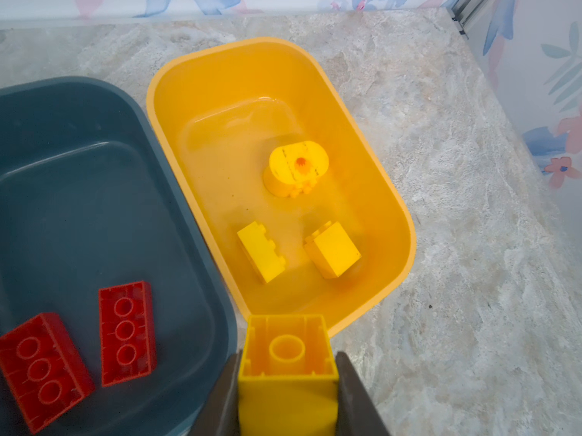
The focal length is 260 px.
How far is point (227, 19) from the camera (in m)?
0.327
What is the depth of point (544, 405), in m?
0.279
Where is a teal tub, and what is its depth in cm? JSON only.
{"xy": [43, 184], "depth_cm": 22.5}
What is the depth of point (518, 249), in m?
0.331
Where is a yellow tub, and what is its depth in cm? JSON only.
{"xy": [242, 103], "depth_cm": 28.9}
